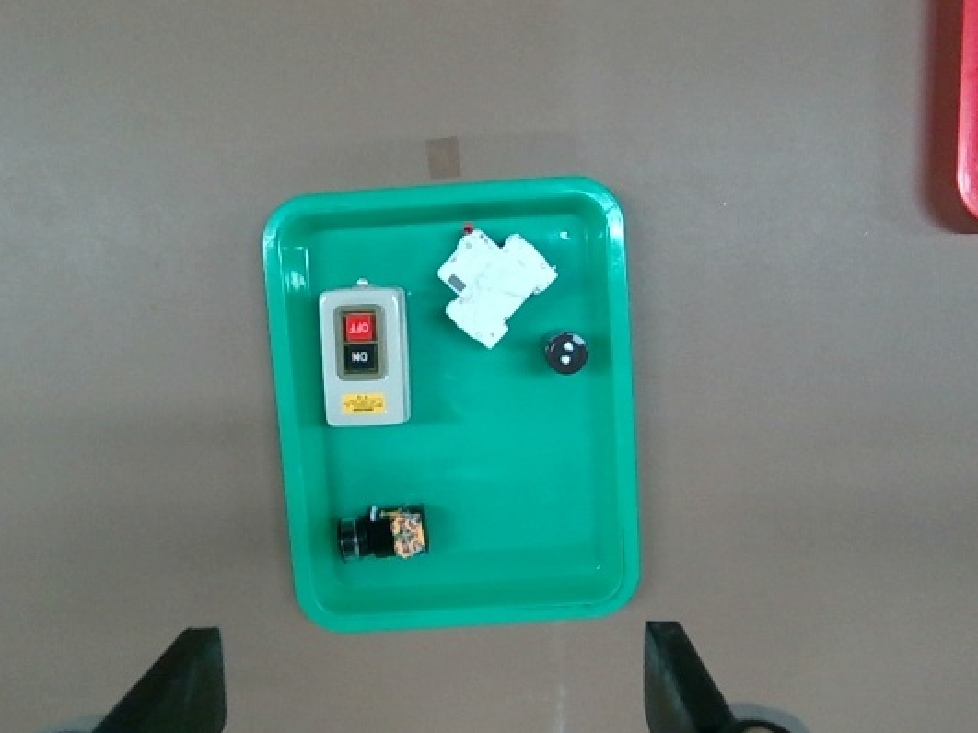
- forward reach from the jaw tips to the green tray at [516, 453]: 39.3 cm
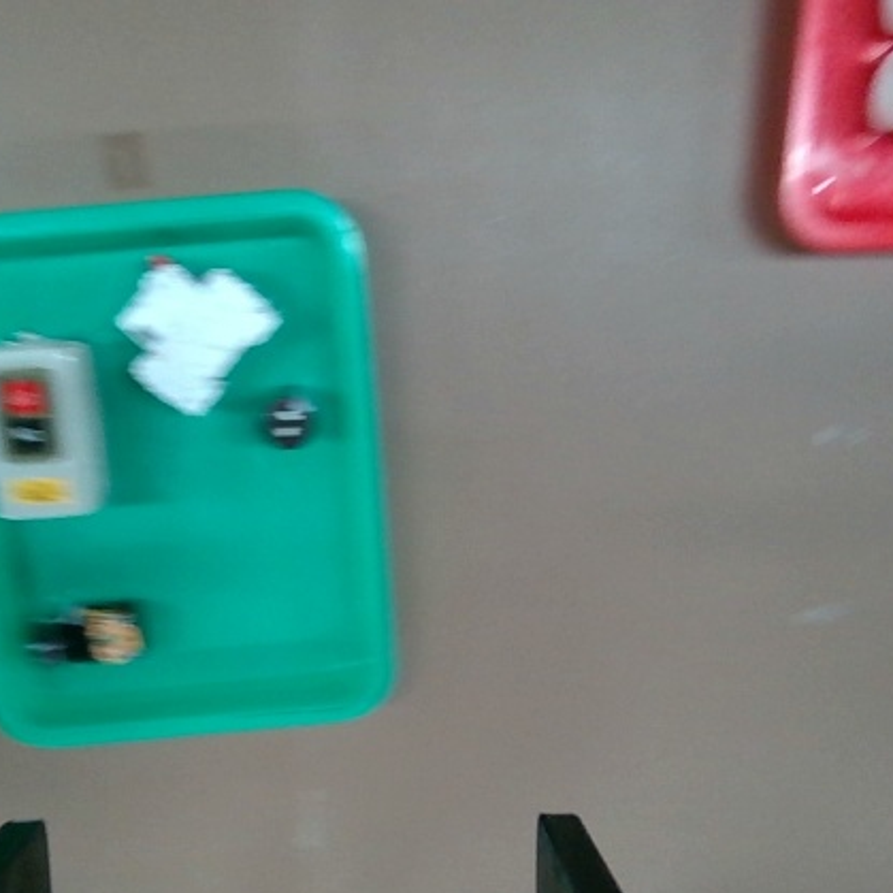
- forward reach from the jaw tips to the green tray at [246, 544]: 37.6 cm
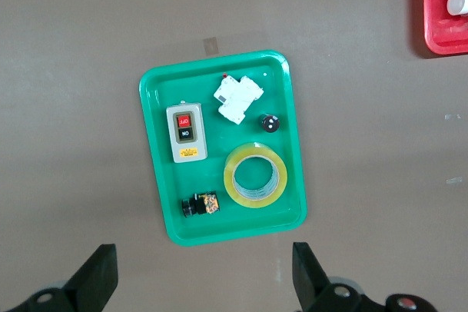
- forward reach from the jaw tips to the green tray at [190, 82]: 38.9 cm
